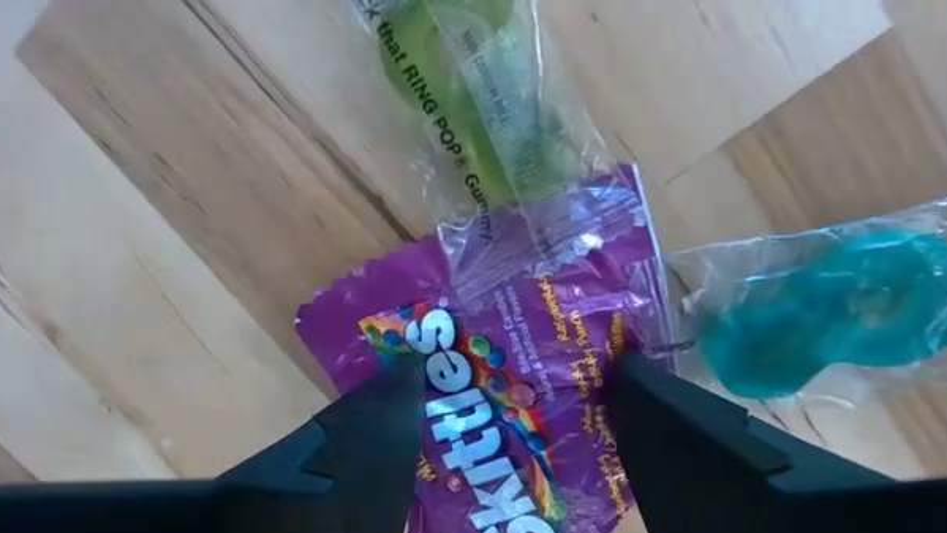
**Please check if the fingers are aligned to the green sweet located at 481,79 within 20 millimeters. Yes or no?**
no

